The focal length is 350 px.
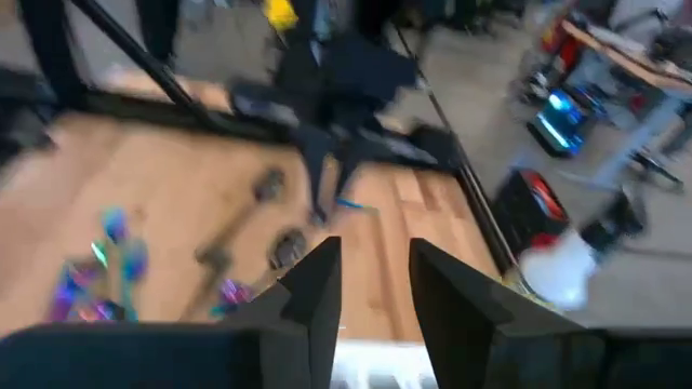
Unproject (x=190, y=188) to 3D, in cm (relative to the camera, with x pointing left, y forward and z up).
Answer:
(23.3, 53.4, 0.7)

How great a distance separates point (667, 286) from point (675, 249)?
1.729ft

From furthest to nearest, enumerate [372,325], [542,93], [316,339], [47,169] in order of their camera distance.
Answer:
[542,93] → [47,169] → [372,325] → [316,339]

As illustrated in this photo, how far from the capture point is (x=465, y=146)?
2.973 m

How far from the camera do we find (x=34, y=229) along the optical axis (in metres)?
0.422

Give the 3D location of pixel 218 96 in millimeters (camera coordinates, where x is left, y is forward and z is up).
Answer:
(259, 725, 199)

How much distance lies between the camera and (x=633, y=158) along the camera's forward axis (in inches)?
132.02

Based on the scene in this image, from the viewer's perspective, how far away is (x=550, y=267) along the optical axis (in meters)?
0.391

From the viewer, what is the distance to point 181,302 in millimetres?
402

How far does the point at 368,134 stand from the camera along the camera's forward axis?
0.277m

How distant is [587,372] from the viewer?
0.040 metres

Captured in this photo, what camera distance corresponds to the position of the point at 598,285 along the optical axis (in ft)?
6.821

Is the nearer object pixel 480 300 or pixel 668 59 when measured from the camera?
pixel 480 300

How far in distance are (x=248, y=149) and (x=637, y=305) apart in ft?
8.058

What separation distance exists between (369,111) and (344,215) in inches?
12.47

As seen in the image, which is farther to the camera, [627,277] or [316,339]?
[627,277]

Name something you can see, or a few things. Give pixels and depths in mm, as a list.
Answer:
- tray (368, 362): 397 mm
